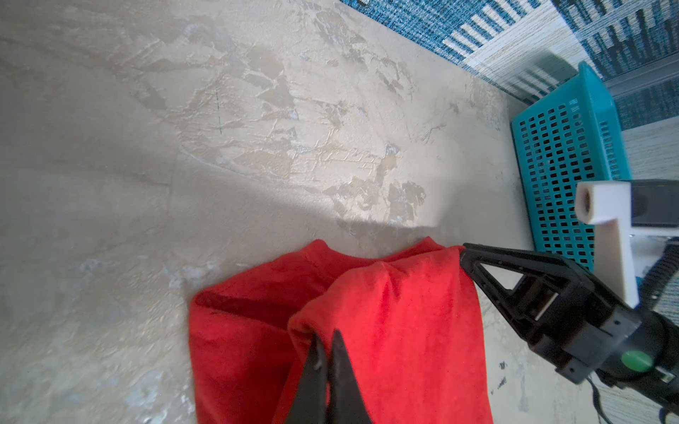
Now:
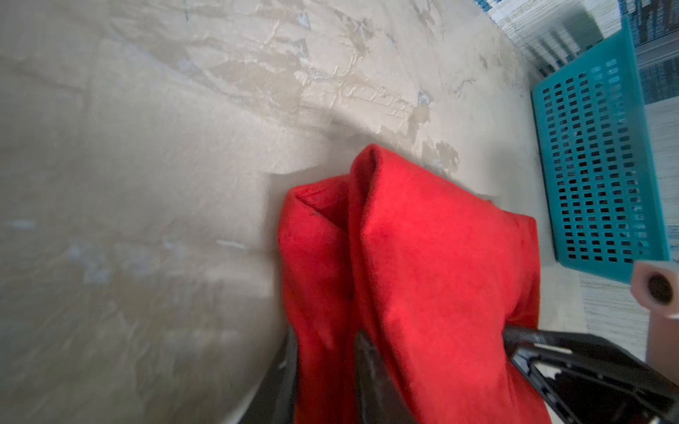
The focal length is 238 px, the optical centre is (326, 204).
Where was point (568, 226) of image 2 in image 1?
[548, 244]
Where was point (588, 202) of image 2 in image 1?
[563, 224]
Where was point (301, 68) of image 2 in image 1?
[291, 147]
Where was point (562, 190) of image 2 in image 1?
[541, 212]
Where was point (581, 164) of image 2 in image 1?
[555, 189]
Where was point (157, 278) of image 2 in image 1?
[204, 285]
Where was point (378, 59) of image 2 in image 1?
[351, 128]
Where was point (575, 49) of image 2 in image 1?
[554, 82]
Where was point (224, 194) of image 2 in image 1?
[241, 235]
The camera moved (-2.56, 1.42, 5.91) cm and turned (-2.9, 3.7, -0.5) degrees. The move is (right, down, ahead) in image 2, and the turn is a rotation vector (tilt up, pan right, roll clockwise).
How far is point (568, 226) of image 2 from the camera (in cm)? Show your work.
In image 1: (548, 244)
Lens distortion: small
With the camera's turn undone = (548, 244) rotated by (2.9, -3.7, 0.5) degrees = (519, 232)
Disparity in x = 519 − 568 = -49 px
Pixels from centre = 519 − 326 = 193 px
Depth = (focal length × move right − pixels from centre × move ahead) ÷ disparity = (238 × (-2.56) − 193 × 5.91) ÷ (-49) = (-609.28 − 1140.63) ÷ (-49) = -1749.91 ÷ (-49) = 35.7 cm
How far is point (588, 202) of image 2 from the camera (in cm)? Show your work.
In image 1: (563, 224)
Lens distortion: small
With the camera's turn undone = (563, 224) rotated by (2.9, -3.7, 0.5) degrees = (533, 213)
Disparity in x = 533 − 588 = -55 px
Pixels from centre = 533 − 326 = 207 px
Depth = (focal length × move right − pixels from centre × move ahead) ÷ disparity = (238 × (-2.56) − 207 × 5.91) ÷ (-55) = (-609.28 − 1223.37) ÷ (-55) = -1832.65 ÷ (-55) = 33.3 cm
